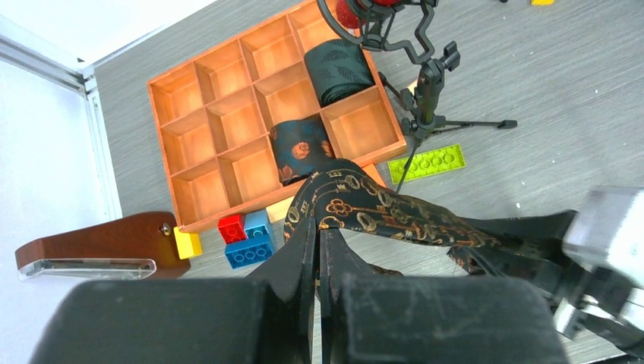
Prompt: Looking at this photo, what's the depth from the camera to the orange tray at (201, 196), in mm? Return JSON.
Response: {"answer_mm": 527}

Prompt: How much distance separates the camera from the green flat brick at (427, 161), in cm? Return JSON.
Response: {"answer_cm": 44.4}

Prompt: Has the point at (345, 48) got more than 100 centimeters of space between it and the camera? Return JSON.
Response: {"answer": false}

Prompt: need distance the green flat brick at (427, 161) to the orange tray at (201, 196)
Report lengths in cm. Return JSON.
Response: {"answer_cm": 34.9}

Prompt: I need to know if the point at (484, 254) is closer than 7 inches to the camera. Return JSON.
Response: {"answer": false}

